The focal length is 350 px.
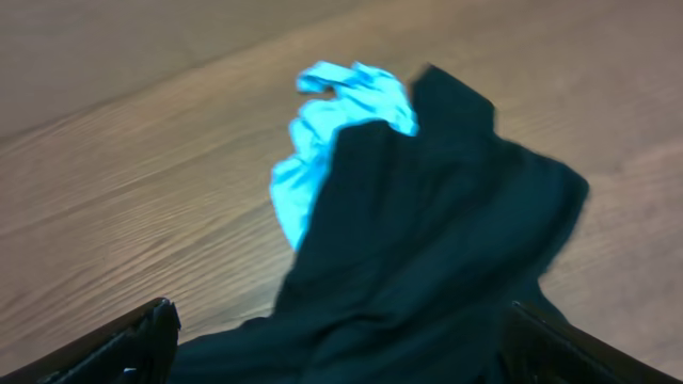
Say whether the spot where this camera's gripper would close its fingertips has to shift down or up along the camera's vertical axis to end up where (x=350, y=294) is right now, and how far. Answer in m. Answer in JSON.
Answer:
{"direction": "down", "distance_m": 0.067}

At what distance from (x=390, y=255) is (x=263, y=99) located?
0.919ft

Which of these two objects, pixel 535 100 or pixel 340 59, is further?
pixel 340 59

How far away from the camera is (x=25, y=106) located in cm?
48.3

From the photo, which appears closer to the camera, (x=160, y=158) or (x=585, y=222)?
(x=585, y=222)

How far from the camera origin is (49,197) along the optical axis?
1.535ft

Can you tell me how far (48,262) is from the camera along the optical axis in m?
0.427

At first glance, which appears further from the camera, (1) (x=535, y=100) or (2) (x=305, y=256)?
(1) (x=535, y=100)

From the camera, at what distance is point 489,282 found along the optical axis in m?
0.327

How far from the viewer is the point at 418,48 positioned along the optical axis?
47.9 cm

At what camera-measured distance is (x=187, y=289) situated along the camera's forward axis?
38.8 cm

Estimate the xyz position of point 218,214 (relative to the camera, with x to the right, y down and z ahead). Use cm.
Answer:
(-14.6, 3.0, 42.1)

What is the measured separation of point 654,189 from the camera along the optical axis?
36.0cm

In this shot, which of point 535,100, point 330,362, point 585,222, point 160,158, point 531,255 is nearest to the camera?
point 330,362

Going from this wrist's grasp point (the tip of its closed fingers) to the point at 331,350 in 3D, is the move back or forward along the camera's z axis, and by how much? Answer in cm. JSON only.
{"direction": "forward", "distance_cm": 21.9}

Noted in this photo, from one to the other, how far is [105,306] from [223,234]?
0.514 ft

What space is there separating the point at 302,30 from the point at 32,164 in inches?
17.35

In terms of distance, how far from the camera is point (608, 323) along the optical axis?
31.8cm

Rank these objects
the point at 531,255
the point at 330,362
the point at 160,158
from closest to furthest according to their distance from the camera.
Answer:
the point at 330,362 < the point at 531,255 < the point at 160,158

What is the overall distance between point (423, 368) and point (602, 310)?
0.180 metres

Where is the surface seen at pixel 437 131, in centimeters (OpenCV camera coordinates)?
(11.8, -7.0, 41.3)

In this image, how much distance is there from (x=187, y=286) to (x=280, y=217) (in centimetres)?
13.0

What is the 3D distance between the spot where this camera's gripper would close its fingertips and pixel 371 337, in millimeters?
249

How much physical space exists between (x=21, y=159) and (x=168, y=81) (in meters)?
0.239

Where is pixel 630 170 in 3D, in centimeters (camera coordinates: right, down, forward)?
(31.6, -2.2, 37.1)

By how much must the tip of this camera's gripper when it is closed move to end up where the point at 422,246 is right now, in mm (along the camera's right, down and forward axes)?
(84, 22, 252)

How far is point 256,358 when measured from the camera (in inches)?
13.32
